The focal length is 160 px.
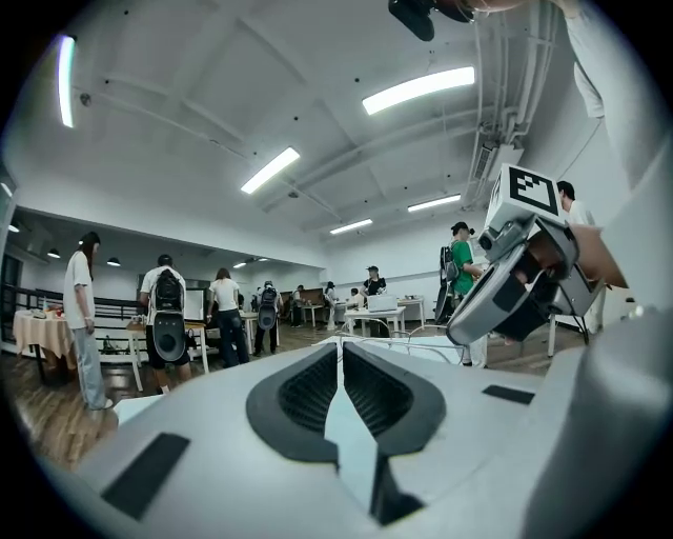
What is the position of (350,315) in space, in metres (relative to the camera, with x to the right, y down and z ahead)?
(0.177, 0.802, 2.521)

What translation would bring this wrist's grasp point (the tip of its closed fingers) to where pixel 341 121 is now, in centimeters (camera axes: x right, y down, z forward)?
(1.4, -238.1, 192.7)

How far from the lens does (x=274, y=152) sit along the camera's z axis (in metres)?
2.461

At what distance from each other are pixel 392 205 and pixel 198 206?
186.20 inches

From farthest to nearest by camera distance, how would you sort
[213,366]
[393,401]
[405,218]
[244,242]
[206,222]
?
[405,218] > [244,242] > [206,222] > [213,366] > [393,401]

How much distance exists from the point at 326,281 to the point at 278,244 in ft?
7.804

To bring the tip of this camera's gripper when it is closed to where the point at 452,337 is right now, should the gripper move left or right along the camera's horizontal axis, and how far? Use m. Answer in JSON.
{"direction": "right", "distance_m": 0.095}

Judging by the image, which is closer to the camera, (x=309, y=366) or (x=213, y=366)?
(x=309, y=366)

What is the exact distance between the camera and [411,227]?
4755 millimetres

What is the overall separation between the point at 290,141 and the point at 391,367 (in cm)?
330.7

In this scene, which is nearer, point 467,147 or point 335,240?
point 467,147

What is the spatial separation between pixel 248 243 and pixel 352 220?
3.048 m

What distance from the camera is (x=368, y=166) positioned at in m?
2.940

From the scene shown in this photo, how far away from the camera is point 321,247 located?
19.652 ft

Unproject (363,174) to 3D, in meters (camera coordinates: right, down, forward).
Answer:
(0.509, -1.996, 3.154)

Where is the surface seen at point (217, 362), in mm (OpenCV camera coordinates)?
(-2032, 1602, 2008)

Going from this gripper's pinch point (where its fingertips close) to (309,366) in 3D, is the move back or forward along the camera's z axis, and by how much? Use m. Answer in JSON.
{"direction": "back", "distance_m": 0.035}

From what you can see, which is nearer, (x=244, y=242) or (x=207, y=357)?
(x=207, y=357)

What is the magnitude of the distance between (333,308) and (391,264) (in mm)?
2326

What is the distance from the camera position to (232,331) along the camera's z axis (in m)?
2.108

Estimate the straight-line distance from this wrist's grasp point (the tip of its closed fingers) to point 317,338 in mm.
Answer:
4122

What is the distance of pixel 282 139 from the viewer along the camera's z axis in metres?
2.248

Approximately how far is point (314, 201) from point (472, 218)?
4.576m

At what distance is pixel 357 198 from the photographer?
396.0 centimetres

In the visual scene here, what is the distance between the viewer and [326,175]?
296.4 centimetres

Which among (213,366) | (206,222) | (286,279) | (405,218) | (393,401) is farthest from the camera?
(286,279)

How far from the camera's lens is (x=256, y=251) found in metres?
3.702
